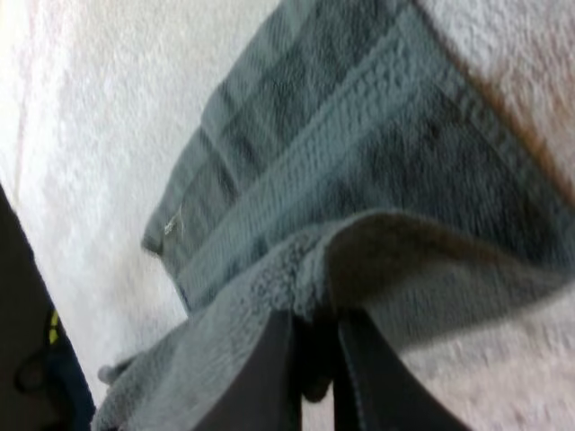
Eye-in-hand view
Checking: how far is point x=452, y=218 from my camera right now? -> 7.7 inches
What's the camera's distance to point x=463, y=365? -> 8.8 inches
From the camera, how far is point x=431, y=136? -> 7.6 inches
